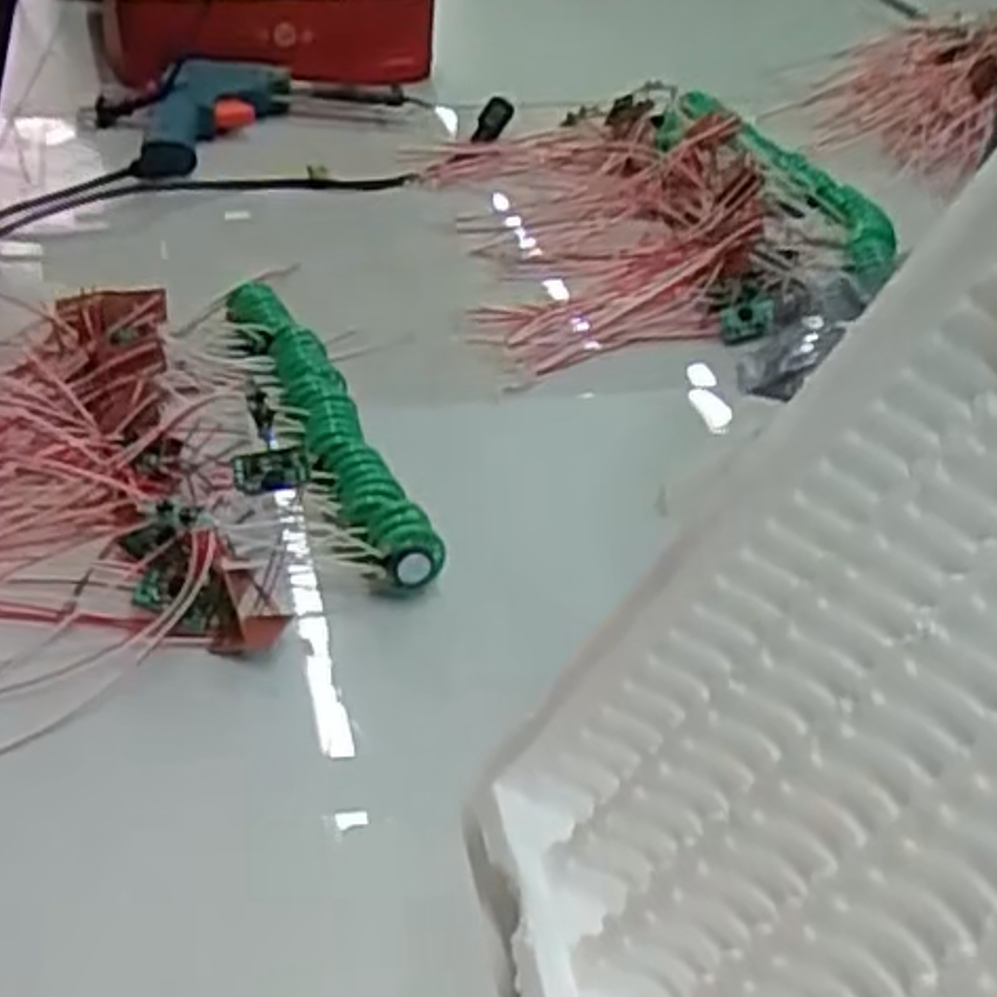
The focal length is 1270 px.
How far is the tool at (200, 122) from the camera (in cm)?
87.1
